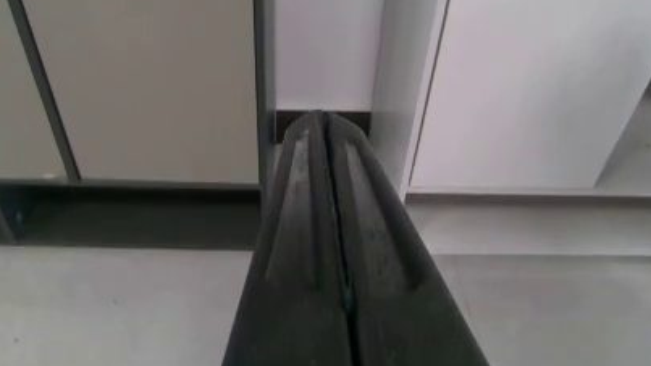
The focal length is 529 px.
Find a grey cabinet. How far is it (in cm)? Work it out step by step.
Position in the image: (89, 18)
Endpoints: (30, 23), (253, 17)
Apparent span = √((253 - 30)² + (23 - 17)²) = 223 px
Actual span ≈ 19.9 cm
Distance from the camera = focal length · actual span / apparent span = 529 · 19.9 / 223 = 47.2 cm
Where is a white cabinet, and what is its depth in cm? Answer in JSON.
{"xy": [558, 18], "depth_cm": 45.3}
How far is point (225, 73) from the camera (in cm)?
49.3
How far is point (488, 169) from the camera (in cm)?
56.7
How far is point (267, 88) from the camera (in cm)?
50.8
